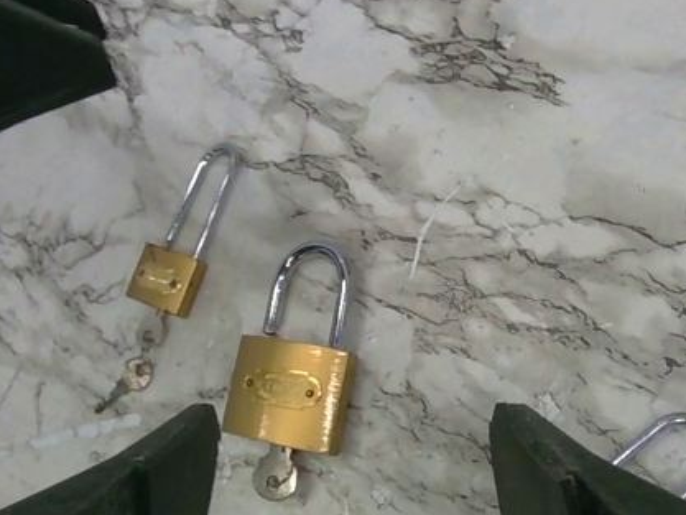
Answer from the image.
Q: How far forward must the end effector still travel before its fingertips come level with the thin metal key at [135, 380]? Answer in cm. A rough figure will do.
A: 9 cm
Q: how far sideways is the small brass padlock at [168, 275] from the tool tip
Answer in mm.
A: left: 84 mm
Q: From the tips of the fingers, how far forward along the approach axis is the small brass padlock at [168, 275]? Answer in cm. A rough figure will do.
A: 12 cm
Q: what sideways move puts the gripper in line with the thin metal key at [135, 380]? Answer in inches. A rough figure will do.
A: left: 4 in
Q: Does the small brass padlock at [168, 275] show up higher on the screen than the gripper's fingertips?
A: yes
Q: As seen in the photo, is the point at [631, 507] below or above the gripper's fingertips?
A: below
